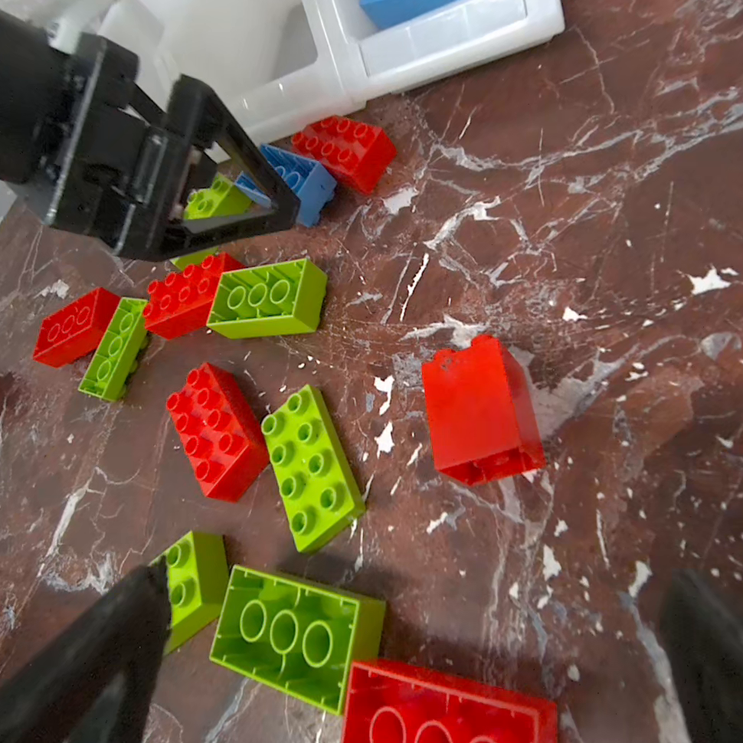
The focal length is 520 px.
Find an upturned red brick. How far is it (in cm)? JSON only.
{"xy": [447, 708], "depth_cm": 15.9}
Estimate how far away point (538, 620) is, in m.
0.17
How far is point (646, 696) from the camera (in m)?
0.15
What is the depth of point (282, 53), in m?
0.42
